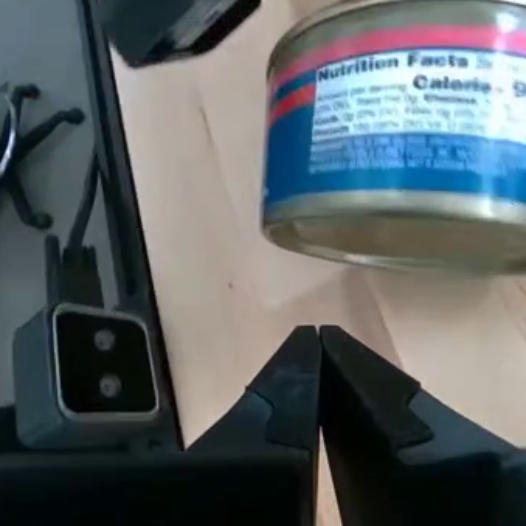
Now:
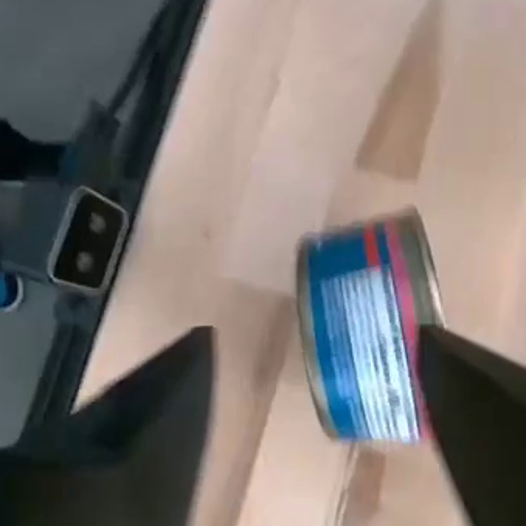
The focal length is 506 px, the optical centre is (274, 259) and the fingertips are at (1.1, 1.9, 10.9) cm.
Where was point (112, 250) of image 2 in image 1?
[149, 364]
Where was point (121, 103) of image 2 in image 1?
[84, 230]
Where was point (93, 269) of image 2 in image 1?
[125, 389]
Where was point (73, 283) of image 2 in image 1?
[107, 412]
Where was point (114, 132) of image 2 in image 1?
[90, 259]
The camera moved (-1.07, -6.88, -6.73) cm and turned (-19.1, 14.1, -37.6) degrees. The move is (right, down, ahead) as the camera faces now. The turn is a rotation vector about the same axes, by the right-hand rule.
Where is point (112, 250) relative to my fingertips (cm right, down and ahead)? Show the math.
Match in image 1: (149, 364)
Lens distortion: small
Corrected for the turn = (149, 364) rotated by (19.1, -14.1, 37.6) degrees = (23, 53)
Parallax in y = 53 - 250 = -197 px
Pixels from centre = 53 - 259 = -206 px
Depth = (focal length * move down - pixels from centre * move ahead) / parallax = (506 * (-6.88) - (-206) * (-6.73)) / (-197) = (-3481.28 - 1386.38) / (-197) = -4867.66 / (-197) = 24.7 cm
Right of the camera = (x - centre x) * depth / focal length = (112 - 274) * 24.7 / 506 = -7.9 cm
Down from the camera = (y - centre y) * depth / focal length = (250 - 259) * 24.7 / 506 = -0.4 cm
Offset = (right, down, depth) - fingertips = (-7.9, -0.4, 24.7) - (1.1, 1.9, 10.9) = (-9.0, -2.3, 13.8) cm
Between the fingers? no
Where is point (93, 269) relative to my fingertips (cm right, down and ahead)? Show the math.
Match in image 1: (125, 389)
Lens distortion: small
Corrected for the turn = (125, 389) rotated by (19.1, -14.1, 37.6) degrees = (-17, 58)
Parallax in y = 58 - 269 = -211 px
Pixels from centre = 58 - 259 = -201 px
Depth = (focal length * move down - pixels from centre * move ahead) / parallax = (506 * (-6.88) - (-201) * (-6.73)) / (-211) = (-3481.28 - 1352.73) / (-211) = -4834.01 / (-211) = 22.9 cm
Right of the camera = (x - centre x) * depth / focal length = (93 - 274) * 22.9 / 506 = -8.2 cm
Down from the camera = (y - centre y) * depth / focal length = (269 - 259) * 22.9 / 506 = 0.5 cm
Offset = (right, down, depth) - fingertips = (-8.2, 0.5, 22.9) - (1.1, 1.9, 10.9) = (-9.3, -1.4, 12.0) cm
Between the fingers? no
